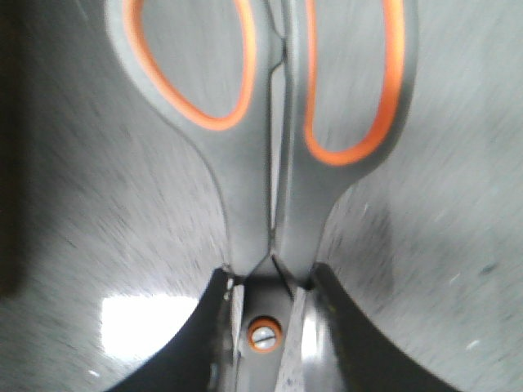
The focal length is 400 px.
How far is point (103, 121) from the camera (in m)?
0.260
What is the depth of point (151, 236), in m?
0.251
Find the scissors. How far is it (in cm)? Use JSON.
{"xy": [271, 260], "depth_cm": 11.0}
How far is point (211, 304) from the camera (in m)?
0.092
